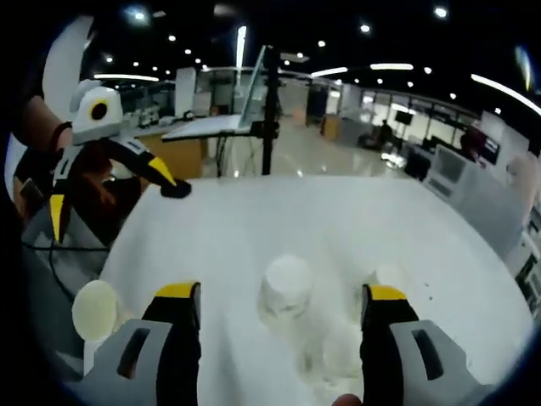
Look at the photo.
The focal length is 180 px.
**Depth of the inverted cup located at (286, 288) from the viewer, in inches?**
6 inches

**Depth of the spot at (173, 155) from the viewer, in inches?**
66 inches

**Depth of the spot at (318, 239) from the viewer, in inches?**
13 inches

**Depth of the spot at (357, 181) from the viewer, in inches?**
24 inches

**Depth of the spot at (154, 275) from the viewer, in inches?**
9 inches

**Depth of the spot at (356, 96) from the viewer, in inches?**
166 inches

